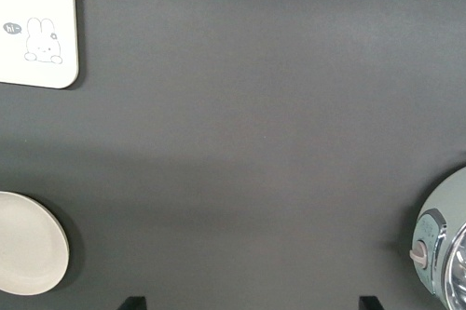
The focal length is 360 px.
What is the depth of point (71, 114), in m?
0.569
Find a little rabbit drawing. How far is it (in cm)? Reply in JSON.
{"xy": [42, 43], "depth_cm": 53.8}
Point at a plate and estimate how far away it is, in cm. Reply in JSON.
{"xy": [18, 240], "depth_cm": 64.1}
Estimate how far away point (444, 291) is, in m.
0.473
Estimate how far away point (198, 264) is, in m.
0.633
